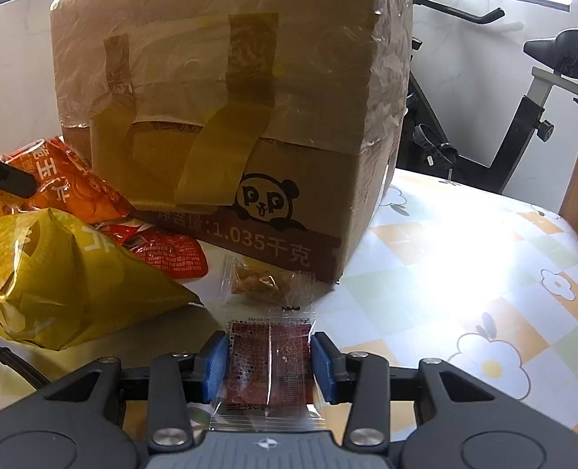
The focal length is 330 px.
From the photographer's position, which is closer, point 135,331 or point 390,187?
point 135,331

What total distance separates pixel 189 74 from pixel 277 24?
0.215 feet

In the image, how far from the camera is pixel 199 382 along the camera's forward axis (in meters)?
0.083

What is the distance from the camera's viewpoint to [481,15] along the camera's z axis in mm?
848

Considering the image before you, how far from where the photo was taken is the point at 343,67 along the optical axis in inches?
5.88

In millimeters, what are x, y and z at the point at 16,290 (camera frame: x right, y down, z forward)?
(-89, 17, 81)

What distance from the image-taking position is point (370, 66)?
0.482ft

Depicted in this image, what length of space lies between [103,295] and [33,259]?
3.5cm

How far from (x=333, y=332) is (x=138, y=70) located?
8.46 inches

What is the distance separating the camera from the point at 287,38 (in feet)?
0.493

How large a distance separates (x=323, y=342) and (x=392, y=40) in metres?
0.173

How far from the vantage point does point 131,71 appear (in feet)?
0.650

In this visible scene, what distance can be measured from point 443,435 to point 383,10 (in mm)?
179

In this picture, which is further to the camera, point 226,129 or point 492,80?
point 492,80

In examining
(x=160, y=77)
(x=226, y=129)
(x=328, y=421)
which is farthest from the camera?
(x=160, y=77)

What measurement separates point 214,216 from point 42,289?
147 mm

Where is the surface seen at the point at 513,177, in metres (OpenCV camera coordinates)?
(0.753, -0.203, 0.922)

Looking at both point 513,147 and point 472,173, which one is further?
point 472,173

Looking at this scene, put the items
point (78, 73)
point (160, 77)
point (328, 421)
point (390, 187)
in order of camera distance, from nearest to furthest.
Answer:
point (328, 421) < point (160, 77) < point (78, 73) < point (390, 187)

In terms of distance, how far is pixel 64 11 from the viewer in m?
0.194

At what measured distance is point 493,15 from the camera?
2.525ft

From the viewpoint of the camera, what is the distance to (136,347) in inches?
6.35

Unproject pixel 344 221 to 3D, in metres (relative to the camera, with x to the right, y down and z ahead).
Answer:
(0.032, -0.008, 0.193)
